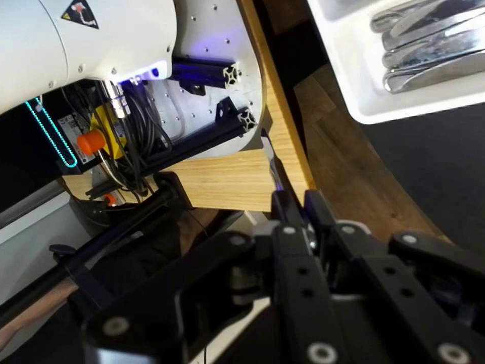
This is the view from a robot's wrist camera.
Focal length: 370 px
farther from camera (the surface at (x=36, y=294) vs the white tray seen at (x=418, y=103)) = The surface at (x=36, y=294)
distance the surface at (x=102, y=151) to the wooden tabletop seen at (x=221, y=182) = 0.255 meters
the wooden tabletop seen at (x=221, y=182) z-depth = 0.616 meters
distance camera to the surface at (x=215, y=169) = 0.610 meters
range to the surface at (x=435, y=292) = 0.111 meters
